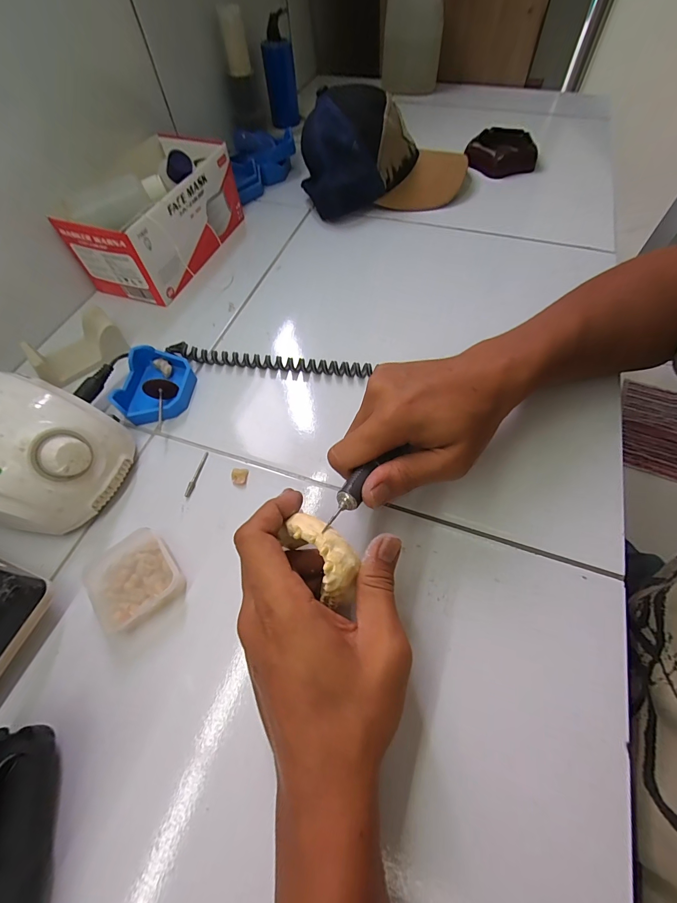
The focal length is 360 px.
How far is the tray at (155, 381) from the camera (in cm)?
34.8
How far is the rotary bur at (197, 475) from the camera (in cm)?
31.2
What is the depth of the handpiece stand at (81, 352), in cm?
37.5
